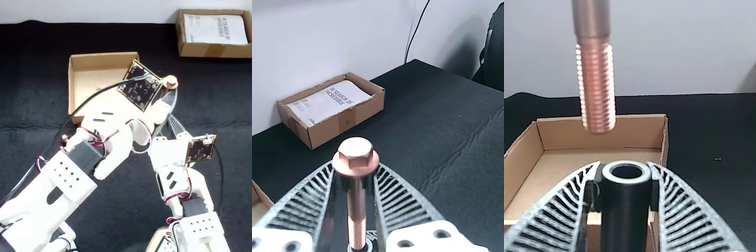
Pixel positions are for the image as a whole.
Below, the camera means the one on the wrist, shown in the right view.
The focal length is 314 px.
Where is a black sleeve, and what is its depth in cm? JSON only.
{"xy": [623, 217], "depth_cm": 11.8}
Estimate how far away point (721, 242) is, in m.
0.086
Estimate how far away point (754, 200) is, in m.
0.283
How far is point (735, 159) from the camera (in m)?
0.336
